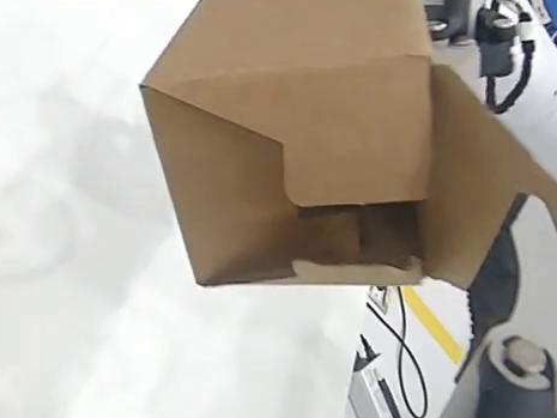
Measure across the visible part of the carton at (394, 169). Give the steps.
True size ≈ 8.7 cm
Edge pixels: (374, 284), (423, 8)
Apparent size = sqrt((423 - 374)^2 + (284 - 8)^2) = 280 px
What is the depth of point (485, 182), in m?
0.139
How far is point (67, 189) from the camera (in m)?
0.397
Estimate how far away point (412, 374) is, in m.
1.763
